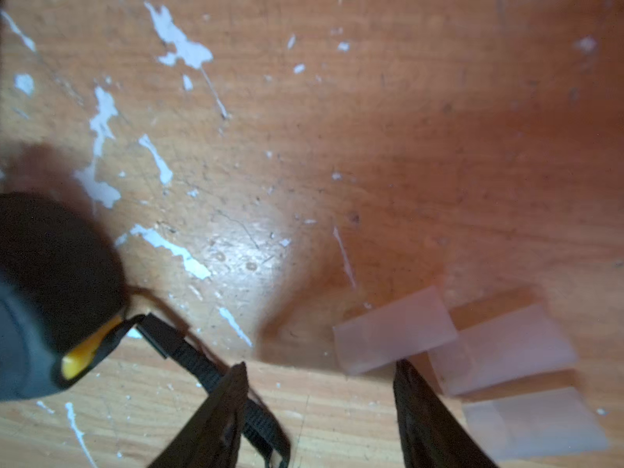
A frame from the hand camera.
Distance of the spot at 371,124 from the lens?
A: 7.0 cm
B: 1.1 cm
C: 2.0 cm
D: 3.8 cm
=> A
Distance of the spot at 532,48 from the lens?
A: 12.0 cm
B: 50.2 cm
C: 5.8 cm
D: 24.5 cm
=> C
Distance of the spot at 162,41 from the lens?
A: 3.5 cm
B: 7.4 cm
=> B
Distance of the spot at 104,56 from the lens?
A: 7.8 cm
B: 4.6 cm
=> A
